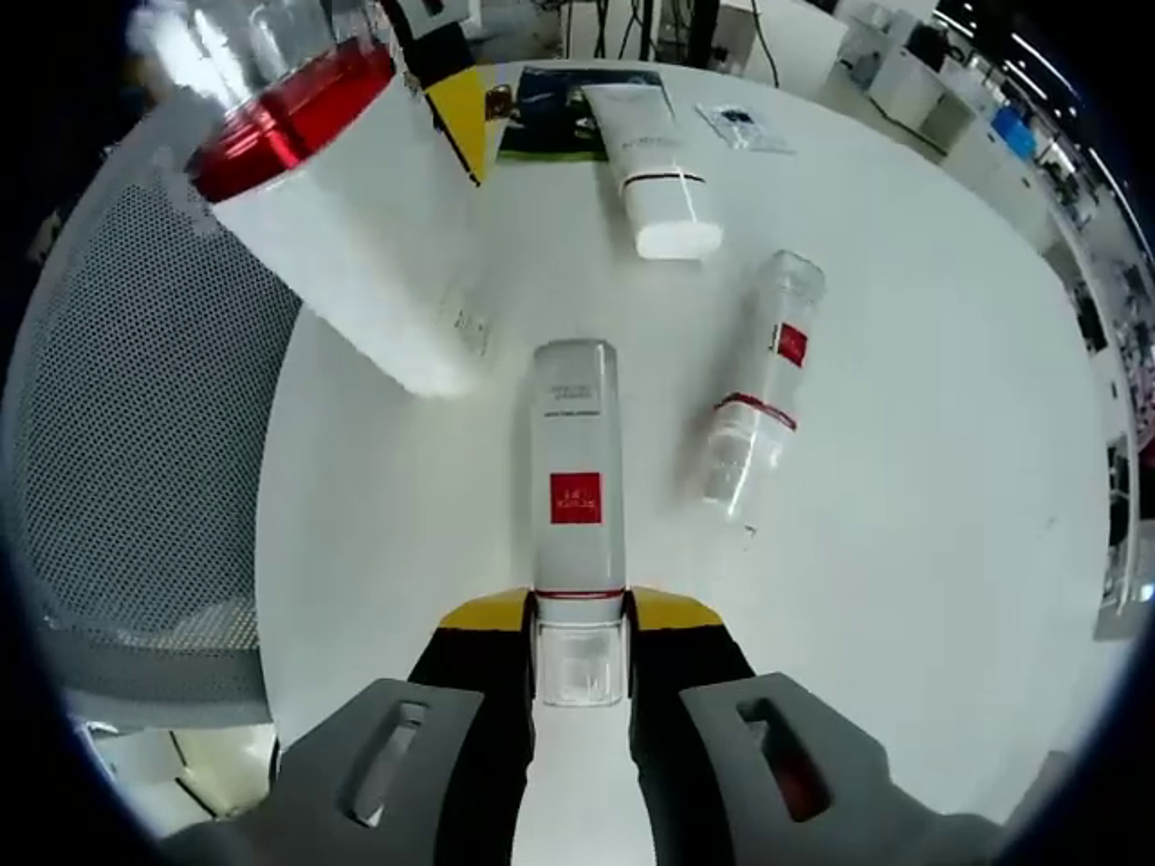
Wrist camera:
The depth of the red square label is 4.1 inches.
Measured across, the red square label comes to 0.6 inches.
